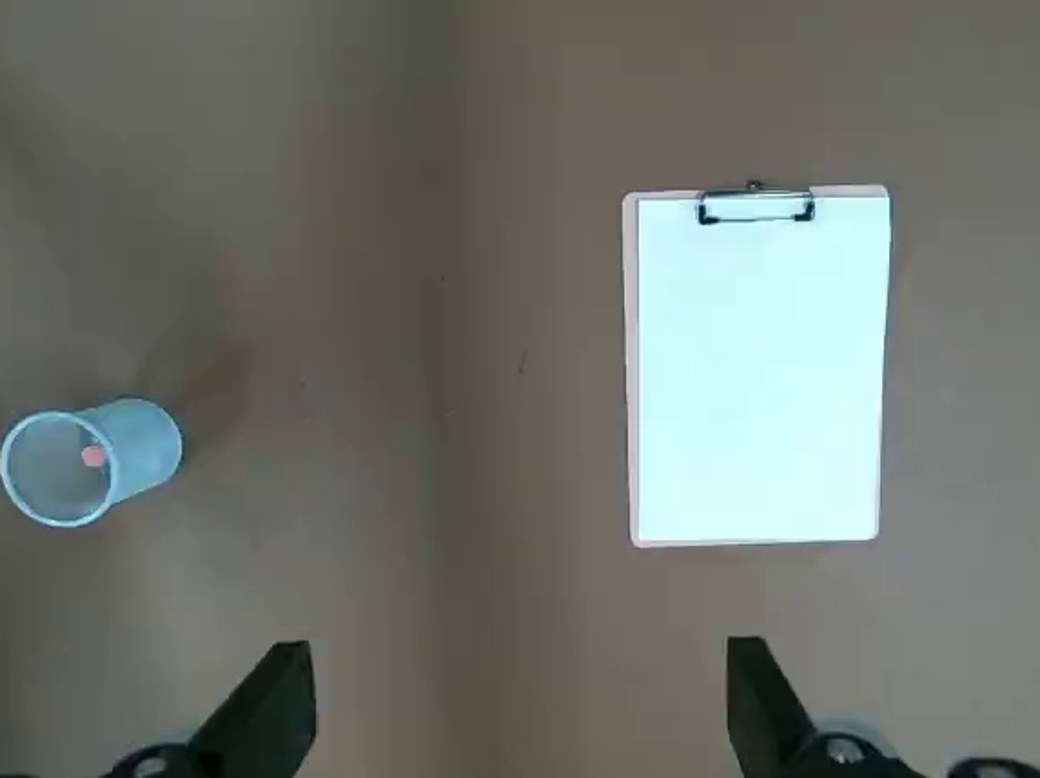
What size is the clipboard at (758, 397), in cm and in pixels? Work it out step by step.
Actual size ≈ 31.4 cm
Edge pixels: (756, 182), (761, 543)
Size in the image = √((761 − 756)² + (543 − 182)²) = 361 px
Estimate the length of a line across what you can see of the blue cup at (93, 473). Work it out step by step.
Actual size ≈ 8.1 cm
Edge pixels: (83, 411), (100, 515)
Size in the image = √((100 − 83)² + (515 − 411)²) = 105 px
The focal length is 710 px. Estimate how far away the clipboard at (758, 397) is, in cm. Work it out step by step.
Depth = focal length × actual size / size in the image = 710 × 31.4 / 361 = 61.8 cm
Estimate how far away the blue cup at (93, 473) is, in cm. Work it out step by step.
Depth = focal length × actual size / size in the image = 710 × 8.1 / 105 = 54.8 cm
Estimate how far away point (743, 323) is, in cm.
60.2
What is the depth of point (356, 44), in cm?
57.3
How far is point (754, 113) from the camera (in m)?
0.577
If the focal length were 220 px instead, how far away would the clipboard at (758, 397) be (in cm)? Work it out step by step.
Depth = focal length × actual size / size in the image = 220 × 31.4 / 361 = 19.1 cm
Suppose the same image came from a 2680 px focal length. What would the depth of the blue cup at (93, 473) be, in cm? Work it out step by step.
Depth = focal length × actual size / size in the image = 2680 × 8.1 / 105 = 206.7 cm
